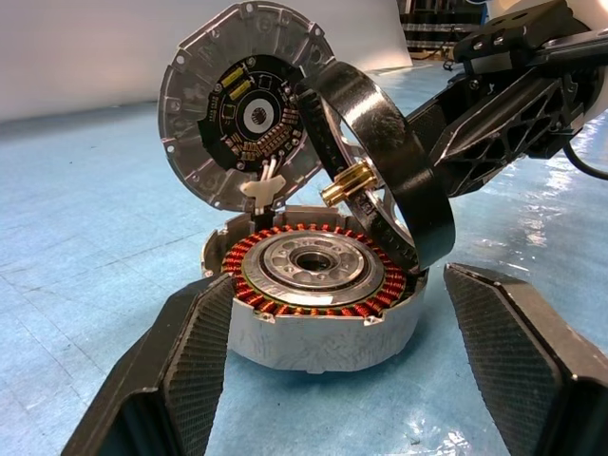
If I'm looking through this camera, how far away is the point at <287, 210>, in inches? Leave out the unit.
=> 7.4
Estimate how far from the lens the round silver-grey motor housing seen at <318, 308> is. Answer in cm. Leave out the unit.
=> 13.0
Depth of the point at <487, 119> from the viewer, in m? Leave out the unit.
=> 0.128
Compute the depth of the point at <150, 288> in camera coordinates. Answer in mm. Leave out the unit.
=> 181
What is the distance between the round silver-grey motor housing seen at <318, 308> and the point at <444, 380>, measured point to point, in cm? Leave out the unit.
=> 5.6
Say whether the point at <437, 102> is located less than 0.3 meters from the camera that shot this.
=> yes
